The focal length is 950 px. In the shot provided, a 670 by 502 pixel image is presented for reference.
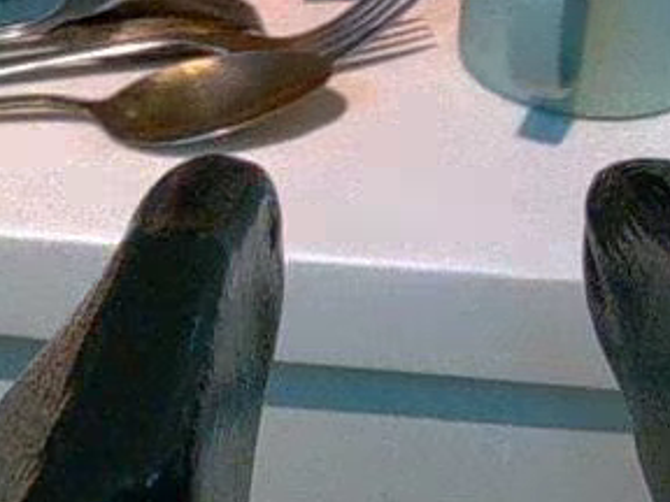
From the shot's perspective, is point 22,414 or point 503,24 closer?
point 22,414

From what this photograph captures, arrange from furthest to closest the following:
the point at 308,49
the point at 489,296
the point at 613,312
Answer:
the point at 308,49 → the point at 489,296 → the point at 613,312

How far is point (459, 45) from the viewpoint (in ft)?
0.93

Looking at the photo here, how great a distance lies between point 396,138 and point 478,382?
0.220ft

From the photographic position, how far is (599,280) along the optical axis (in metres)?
0.10

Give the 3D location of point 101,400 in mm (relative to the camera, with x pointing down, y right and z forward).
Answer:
(10, -16, 65)

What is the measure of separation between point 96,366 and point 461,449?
0.686 feet

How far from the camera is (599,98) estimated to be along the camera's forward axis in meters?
0.25

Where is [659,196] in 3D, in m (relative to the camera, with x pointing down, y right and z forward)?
(-0.005, 0.030, 0.087)

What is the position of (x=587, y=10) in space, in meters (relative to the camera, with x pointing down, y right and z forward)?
(-0.061, 0.064, 0.232)

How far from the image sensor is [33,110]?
10.22 inches

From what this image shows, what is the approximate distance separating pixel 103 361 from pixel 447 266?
0.504 ft

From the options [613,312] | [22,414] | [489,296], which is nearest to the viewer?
[22,414]

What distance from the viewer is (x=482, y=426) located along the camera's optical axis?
0.845ft

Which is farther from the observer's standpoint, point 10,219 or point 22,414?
point 10,219

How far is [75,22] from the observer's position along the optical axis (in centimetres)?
28.6

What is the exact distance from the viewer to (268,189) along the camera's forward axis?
10.0 cm

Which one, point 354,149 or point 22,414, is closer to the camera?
point 22,414

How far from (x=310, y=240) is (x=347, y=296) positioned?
0.02 m

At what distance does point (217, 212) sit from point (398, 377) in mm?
168

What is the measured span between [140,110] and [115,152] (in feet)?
0.04

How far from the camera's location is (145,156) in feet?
0.81

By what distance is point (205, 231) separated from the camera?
8.2 cm
